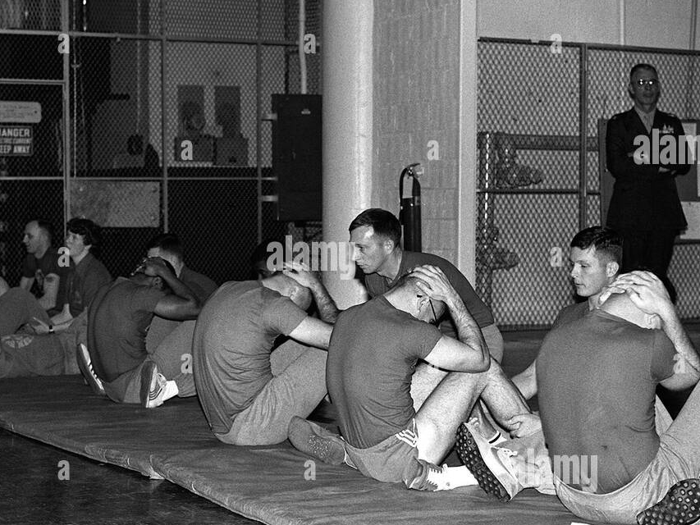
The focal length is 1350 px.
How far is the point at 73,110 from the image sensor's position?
14372mm

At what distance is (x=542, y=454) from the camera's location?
5.96 metres

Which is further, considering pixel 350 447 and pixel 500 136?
pixel 500 136

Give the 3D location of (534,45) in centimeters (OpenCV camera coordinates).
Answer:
(173, -203, 1272)

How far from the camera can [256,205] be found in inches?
607

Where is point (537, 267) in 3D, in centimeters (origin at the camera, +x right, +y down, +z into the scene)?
(187, 5, 1345)

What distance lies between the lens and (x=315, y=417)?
8514 mm

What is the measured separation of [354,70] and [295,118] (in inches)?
43.7

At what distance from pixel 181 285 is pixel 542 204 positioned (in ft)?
17.7

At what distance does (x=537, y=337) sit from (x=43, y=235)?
484 centimetres

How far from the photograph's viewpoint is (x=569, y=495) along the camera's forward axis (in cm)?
511

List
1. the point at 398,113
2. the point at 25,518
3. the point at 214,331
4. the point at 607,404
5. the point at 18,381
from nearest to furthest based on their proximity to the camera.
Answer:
the point at 607,404
the point at 25,518
the point at 214,331
the point at 18,381
the point at 398,113

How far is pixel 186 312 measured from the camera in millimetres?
8593

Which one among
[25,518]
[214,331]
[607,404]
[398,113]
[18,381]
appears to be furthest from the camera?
[398,113]

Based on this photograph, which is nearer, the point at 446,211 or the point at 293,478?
the point at 293,478

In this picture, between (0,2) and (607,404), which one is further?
(0,2)

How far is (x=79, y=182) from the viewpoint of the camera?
46.4 feet

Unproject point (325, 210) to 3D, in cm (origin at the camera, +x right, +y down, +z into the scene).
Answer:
(-21, -45, 1172)

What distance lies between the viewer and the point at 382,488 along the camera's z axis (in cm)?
590

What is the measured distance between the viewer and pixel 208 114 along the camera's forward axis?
49.8 feet

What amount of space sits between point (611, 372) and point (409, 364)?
3.96ft

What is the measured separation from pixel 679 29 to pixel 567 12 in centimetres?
146

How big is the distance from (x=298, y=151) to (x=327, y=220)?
3.63 ft
